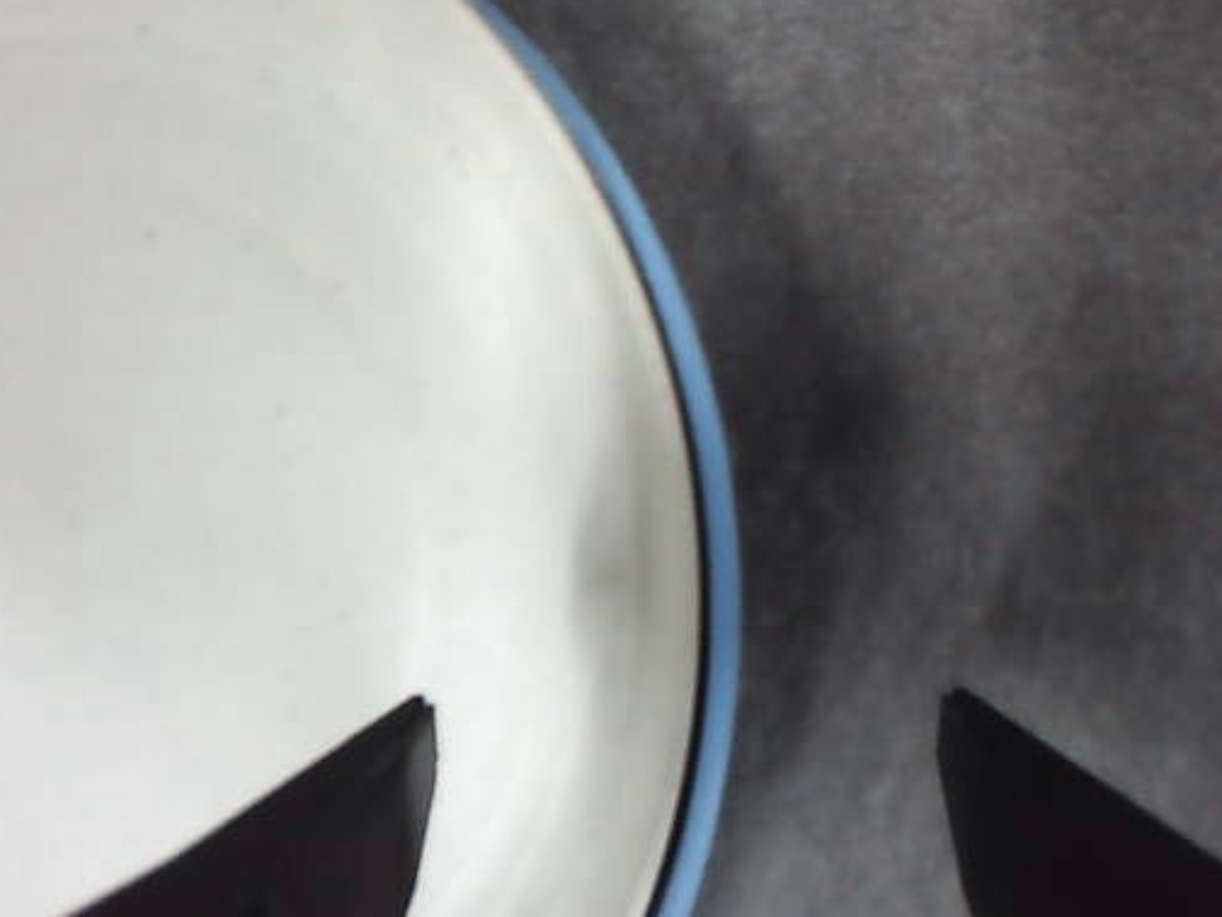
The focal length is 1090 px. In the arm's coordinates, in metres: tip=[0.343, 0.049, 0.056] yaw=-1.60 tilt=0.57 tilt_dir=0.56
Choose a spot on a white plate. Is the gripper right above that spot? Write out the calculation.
White plate: pixel (289, 435)
Spot straight below the gripper: (726, 715)
Error right in the image: about -0.071 m
Error up in the image: about 0.037 m
Image right, in the arm's axes = (cos(yaw), sin(yaw)) = (cos(-1.60), sin(-1.60)) = (-0.029, -1.000)
Image up, in the arm's axes = (-sin(yaw), cos(yaw)) = (1.000, -0.029)
Move = error right * image right + error up * image up = -0.071 * (-0.029, -1.000) + 0.037 * (1.000, -0.029) = (0.039, 0.070) m
Goal = tip + move = (0.343, 0.049) + (0.039, 0.070) = (0.382, 0.119) m
Distance to move = sqrt(0.039^2 + 0.070^2) = 0.080 m
Lined up (within 0.02 m)? 0.080 >= 0.02, so no
